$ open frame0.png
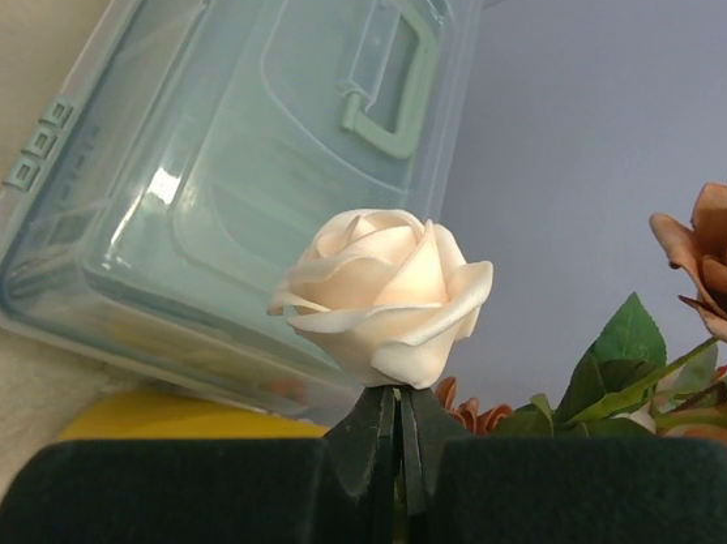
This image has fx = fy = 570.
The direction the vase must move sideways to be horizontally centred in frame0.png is right.
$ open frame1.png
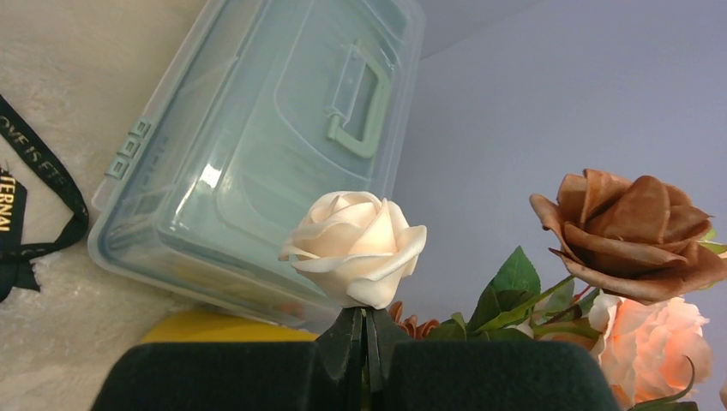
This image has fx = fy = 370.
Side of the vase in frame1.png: left.
